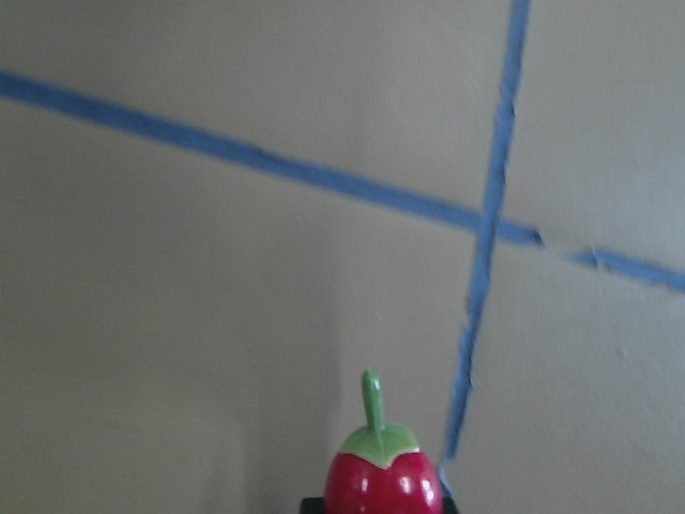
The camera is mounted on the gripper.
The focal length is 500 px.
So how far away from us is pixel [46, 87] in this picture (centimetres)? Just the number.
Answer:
17.6
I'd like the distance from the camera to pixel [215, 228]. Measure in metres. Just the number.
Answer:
0.185
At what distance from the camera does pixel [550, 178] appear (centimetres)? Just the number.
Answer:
21.2
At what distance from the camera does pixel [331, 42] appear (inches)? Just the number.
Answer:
7.7
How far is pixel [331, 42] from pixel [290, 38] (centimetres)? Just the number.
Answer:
1.6
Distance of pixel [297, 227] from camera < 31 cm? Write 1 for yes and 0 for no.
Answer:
1
